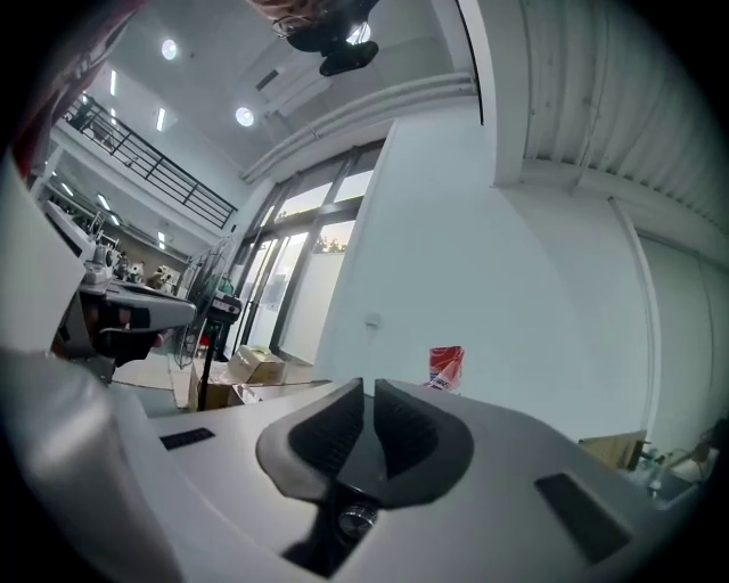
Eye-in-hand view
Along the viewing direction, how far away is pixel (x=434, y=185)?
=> Estimated at 135.5 cm.
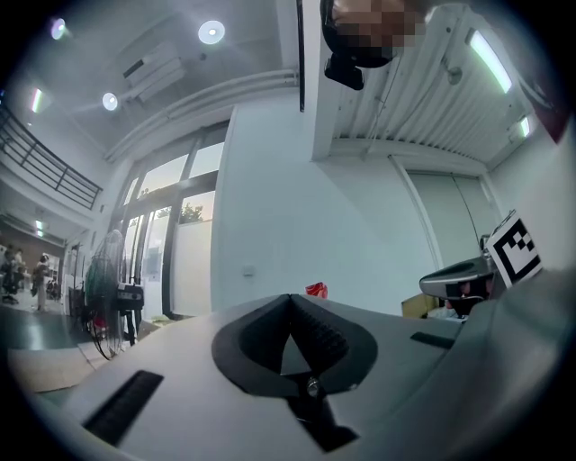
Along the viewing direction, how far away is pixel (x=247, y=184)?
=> Estimated at 152.1 cm.
